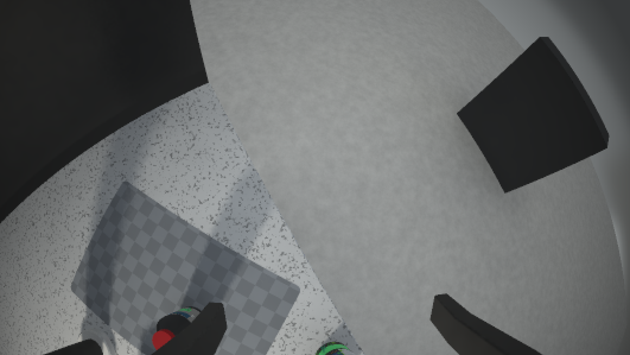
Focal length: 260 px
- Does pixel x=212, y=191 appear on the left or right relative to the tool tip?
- Left
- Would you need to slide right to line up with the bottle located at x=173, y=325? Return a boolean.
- False
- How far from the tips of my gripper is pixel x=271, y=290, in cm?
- 34 centimeters
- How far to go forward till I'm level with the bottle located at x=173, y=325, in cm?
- 16 centimeters
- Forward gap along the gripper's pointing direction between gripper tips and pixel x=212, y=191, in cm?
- 35 centimeters
